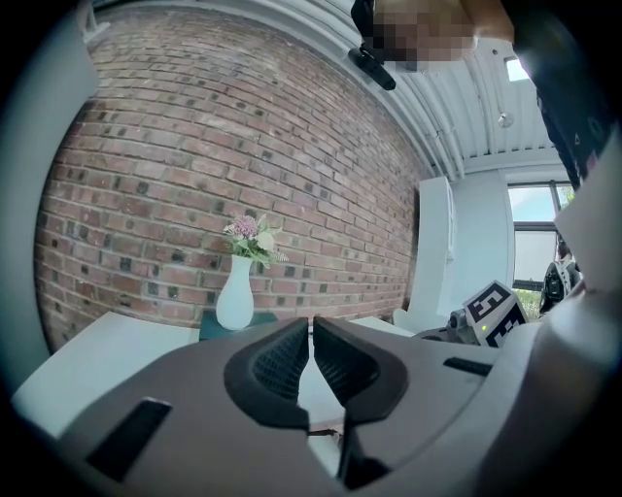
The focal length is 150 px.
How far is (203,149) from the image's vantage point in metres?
0.378

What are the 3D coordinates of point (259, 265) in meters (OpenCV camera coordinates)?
(-0.180, 0.064, 0.510)

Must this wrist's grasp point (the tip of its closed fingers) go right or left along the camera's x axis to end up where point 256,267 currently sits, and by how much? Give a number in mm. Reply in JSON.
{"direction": "left", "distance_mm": 200}

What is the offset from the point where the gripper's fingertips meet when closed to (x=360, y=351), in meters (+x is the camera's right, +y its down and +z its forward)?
(0.015, -0.005, -0.052)

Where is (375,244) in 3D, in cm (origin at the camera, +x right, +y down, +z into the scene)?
(41.2, -2.2, 88.1)

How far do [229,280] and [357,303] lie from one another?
2.309ft

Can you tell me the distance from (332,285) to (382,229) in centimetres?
53.4

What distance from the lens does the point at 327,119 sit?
0.650 meters

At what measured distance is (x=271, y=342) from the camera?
66 mm

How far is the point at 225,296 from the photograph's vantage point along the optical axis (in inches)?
13.88

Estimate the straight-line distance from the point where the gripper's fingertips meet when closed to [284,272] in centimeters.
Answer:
46.7

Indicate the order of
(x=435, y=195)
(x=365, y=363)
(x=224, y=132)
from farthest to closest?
(x=435, y=195) → (x=224, y=132) → (x=365, y=363)

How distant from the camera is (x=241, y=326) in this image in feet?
1.184

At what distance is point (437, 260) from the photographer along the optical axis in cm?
98.6

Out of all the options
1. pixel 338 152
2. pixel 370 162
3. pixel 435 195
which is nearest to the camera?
pixel 338 152

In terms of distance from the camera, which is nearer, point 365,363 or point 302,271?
point 365,363

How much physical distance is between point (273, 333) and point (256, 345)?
0.015 meters

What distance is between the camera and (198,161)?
37.6 centimetres

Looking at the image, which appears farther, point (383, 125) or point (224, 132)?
point (383, 125)

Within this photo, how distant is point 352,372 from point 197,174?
58.5cm

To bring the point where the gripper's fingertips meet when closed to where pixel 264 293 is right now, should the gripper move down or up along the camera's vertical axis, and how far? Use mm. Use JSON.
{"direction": "down", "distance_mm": 119}

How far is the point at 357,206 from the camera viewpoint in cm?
77.6

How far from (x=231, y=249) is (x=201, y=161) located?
0.318 meters

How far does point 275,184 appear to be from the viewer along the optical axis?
0.526 meters

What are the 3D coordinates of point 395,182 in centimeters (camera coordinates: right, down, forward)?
(68.0, -51.9, 102.9)

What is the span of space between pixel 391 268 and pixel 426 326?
614 millimetres
